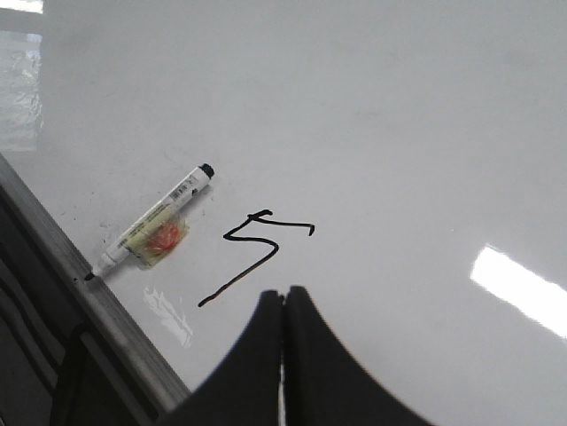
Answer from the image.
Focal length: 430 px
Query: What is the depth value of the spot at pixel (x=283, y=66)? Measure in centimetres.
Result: 44.1 centimetres.
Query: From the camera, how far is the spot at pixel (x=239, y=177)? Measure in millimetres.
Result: 383 millimetres.
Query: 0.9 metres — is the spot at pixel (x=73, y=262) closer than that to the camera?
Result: Yep.
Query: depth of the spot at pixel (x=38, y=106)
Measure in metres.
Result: 0.501 metres.
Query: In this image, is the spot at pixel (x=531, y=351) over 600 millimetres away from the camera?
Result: Nope.
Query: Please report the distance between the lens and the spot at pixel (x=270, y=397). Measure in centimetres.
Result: 6.8 centimetres.
